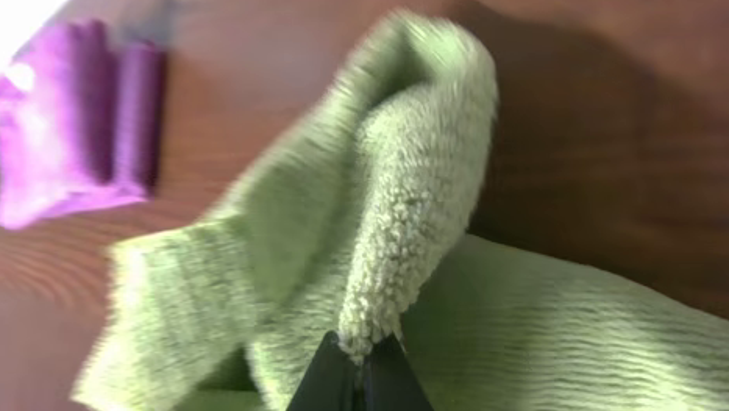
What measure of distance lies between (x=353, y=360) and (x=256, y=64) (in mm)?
232

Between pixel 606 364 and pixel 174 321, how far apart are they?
13.0 centimetres

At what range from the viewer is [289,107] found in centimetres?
25.3

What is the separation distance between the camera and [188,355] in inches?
6.78

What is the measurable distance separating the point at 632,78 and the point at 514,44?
0.042 meters

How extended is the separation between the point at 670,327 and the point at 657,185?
1.45 inches

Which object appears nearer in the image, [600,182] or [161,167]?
[600,182]

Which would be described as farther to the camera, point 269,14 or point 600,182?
point 269,14

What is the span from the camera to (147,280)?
16.6 centimetres

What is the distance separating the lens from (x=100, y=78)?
0.334m

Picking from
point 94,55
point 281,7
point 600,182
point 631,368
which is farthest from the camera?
point 94,55

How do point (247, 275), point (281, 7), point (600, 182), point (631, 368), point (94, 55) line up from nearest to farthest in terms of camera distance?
point (631, 368), point (600, 182), point (247, 275), point (281, 7), point (94, 55)

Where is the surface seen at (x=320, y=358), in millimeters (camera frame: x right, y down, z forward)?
(-7, 25, 83)

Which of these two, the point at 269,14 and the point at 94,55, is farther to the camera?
the point at 94,55

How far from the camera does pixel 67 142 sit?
1.074 feet

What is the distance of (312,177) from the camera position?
187 mm

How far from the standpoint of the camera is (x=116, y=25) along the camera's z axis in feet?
1.511

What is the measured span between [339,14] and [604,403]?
190mm

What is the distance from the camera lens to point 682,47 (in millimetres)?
134

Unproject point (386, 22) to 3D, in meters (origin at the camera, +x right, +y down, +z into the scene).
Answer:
(0.009, -0.078, 0.213)

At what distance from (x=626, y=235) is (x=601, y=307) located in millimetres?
22

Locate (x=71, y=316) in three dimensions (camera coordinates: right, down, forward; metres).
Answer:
(-0.248, 0.094, 0.423)

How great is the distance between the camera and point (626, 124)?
0.465 feet
